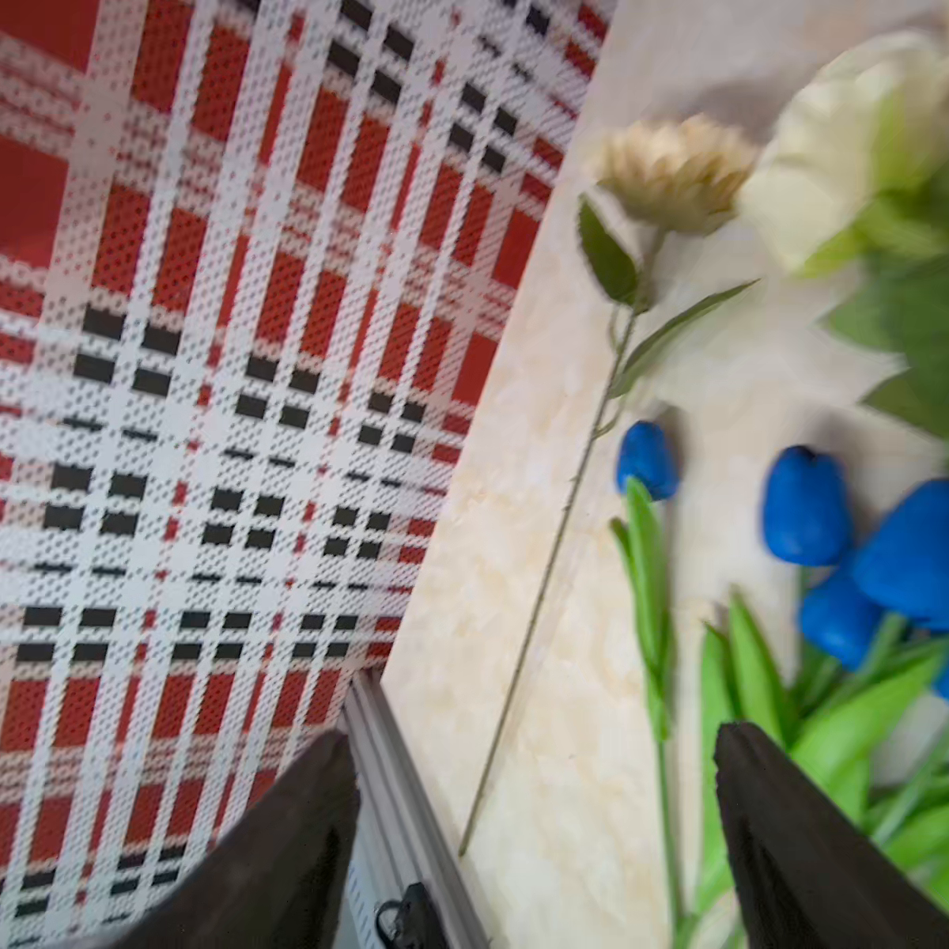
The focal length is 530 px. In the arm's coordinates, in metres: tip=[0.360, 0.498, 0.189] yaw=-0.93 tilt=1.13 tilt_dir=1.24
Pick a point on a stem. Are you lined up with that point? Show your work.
Stem: at (902, 805)
Spot straight below the gripper: (854, 739)
Gap right in the picture ≈ 0.004 m
Gap up in the picture ≈ -0.019 m
Picture right, in the arm's axes = (cos(yaw), sin(yaw)) = (cos(-0.93), sin(-0.93)) = (0.598, -0.802)
Picture up, in the arm's axes = (-sin(yaw), cos(yaw)) = (0.802, 0.598)
Move = gap right × picture right + gap up × picture up = 0.004 × (0.598, -0.802) + (-0.019) × (0.802, 0.598) = (-0.013, -0.015) m
Target = tip + move = (0.360, 0.498) + (-0.013, -0.015) = (0.347, 0.483) m
Distance to move = √((-0.013)² + (-0.015)²) = 0.01985 m
Lined up (within 0.02 m)? 0.01985 < 0.02, so yes
